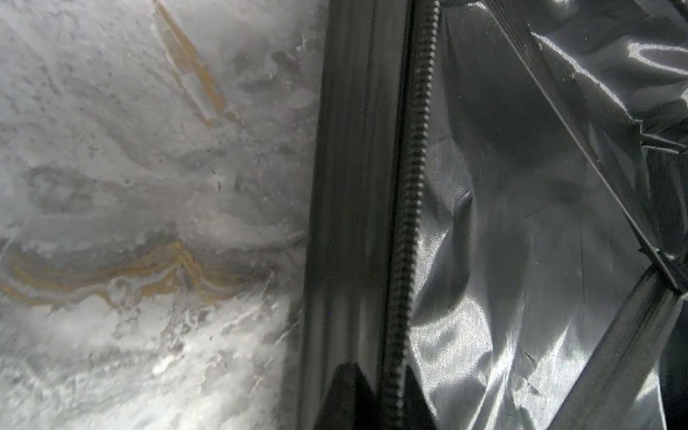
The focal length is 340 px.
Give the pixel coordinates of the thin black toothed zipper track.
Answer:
(418, 141)

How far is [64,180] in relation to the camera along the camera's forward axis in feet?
0.419

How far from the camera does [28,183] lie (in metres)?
0.124

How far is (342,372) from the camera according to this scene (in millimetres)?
88

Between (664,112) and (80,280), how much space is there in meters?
0.373

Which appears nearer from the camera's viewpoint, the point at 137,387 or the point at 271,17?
the point at 137,387

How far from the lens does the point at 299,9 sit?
16.7 cm

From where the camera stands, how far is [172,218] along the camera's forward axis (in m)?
0.142

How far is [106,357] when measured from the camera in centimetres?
13.2

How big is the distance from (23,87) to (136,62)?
1.32 inches

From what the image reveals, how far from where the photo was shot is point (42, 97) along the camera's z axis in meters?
0.125

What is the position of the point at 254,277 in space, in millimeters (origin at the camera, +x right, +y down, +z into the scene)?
(-38, 25, 155)

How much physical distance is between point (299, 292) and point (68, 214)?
88 millimetres

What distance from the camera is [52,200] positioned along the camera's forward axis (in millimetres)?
126

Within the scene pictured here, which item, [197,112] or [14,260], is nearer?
[14,260]

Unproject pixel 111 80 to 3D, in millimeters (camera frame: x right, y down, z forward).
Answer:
(-84, -46, 133)

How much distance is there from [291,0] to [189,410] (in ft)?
0.566
